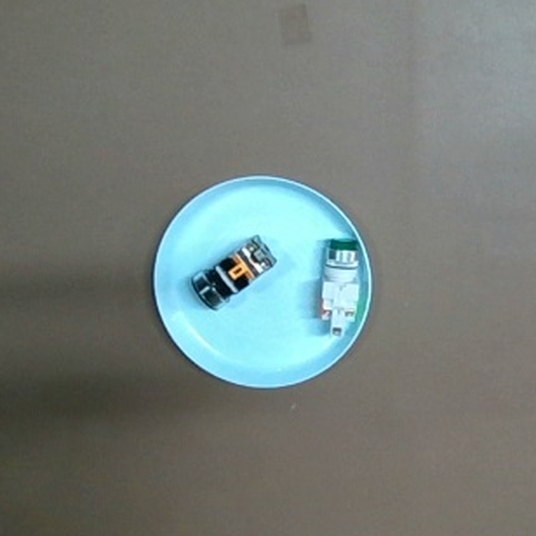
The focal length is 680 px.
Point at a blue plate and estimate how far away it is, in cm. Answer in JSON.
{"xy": [260, 355], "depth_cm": 61.0}
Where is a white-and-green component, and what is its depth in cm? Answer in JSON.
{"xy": [340, 282], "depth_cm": 56.6}
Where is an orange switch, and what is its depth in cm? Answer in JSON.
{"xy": [234, 272], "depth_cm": 55.9}
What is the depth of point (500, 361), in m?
0.622
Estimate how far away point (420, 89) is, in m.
0.565
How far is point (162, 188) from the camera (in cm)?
57.5
